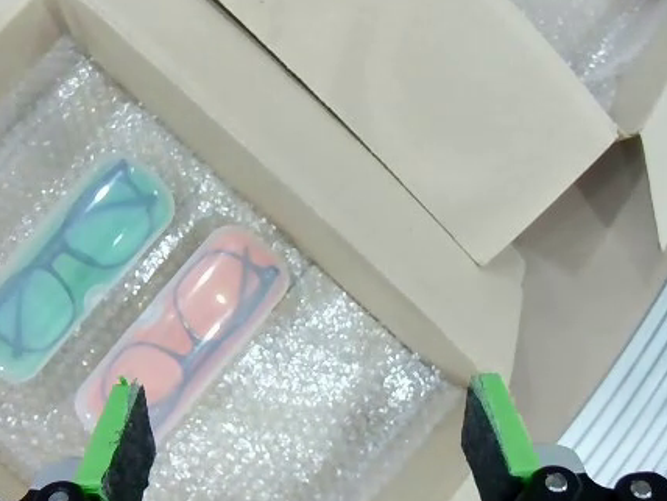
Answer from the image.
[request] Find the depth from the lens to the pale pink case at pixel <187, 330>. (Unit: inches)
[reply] 13.8 inches or so.
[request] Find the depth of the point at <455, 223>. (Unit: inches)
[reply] 14.3 inches or so.
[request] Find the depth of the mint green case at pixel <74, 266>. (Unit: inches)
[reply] 12.4 inches or so.
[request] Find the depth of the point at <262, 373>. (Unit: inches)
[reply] 14.3 inches or so.
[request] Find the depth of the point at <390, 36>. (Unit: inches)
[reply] 12.9 inches or so.
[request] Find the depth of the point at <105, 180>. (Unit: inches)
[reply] 12.7 inches or so.
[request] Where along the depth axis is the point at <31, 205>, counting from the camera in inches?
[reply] I'd estimate 13.2 inches.
